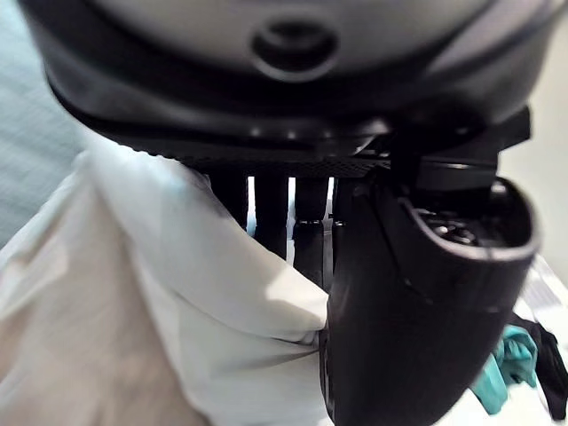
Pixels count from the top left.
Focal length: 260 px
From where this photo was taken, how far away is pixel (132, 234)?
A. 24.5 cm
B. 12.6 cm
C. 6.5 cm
B
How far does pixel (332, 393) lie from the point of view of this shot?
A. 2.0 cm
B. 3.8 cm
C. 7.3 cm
C
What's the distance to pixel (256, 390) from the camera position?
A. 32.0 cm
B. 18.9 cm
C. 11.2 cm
C
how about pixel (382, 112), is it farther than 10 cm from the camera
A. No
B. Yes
A
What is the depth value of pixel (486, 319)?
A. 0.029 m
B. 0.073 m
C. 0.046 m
C
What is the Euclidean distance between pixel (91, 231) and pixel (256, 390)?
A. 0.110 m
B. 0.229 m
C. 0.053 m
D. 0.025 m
A
